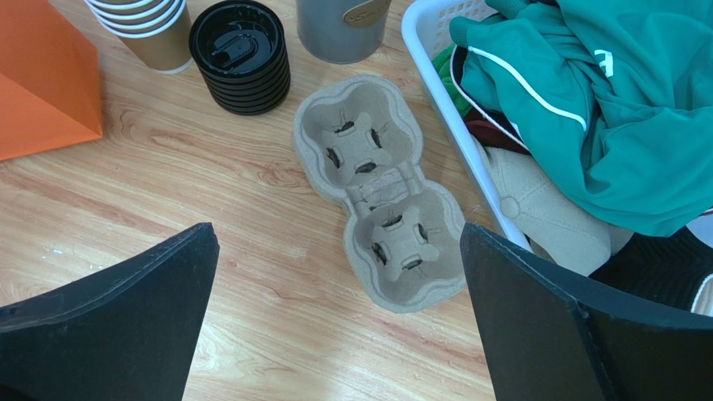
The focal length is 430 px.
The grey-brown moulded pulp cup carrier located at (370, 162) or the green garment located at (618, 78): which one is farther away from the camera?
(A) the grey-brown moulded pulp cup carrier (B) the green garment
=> A
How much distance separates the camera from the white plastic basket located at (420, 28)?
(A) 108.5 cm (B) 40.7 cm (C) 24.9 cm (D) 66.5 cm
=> B
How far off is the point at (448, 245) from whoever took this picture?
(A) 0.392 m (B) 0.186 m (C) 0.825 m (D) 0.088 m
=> A
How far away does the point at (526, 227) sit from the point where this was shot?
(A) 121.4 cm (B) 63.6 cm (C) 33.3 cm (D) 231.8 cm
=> C
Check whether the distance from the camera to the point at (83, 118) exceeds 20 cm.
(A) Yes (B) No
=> A
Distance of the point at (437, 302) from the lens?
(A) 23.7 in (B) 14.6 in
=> B
